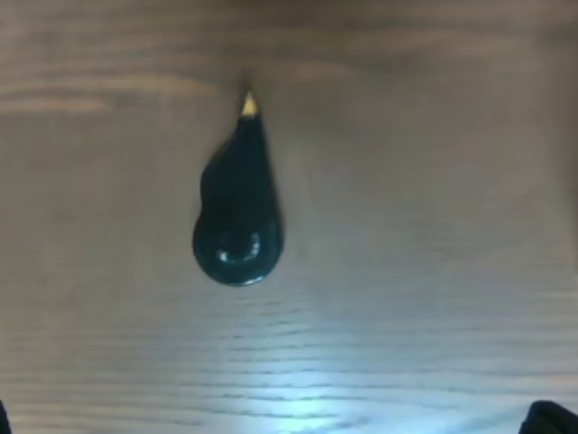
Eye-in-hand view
1. What's the depth of pixel (405, 202) in this frame?
1: 18 cm 2: 29 cm
2
2. please estimate depth for pixel (44, 377)
1: 30 cm 2: 21 cm
1
3. Depth to pixel (275, 172), please.
1: 114 cm 2: 29 cm 3: 58 cm
2
4. please estimate depth for pixel (266, 11)
1: 137 cm 2: 29 cm 3: 82 cm 4: 49 cm
2
5. How far would I have to move to get from pixel (350, 353) to pixel (266, 11) in a straight line?
1: 29 cm 2: 12 cm 3: 19 cm
3
6. Find the distance between pixel (41, 319) and the camera.
1: 30 cm 2: 136 cm 3: 14 cm 4: 64 cm
1
7. In this photo, does pixel (205, 322) lie less than 73 cm from the point the shot was taken from?
1: Yes 2: No
1
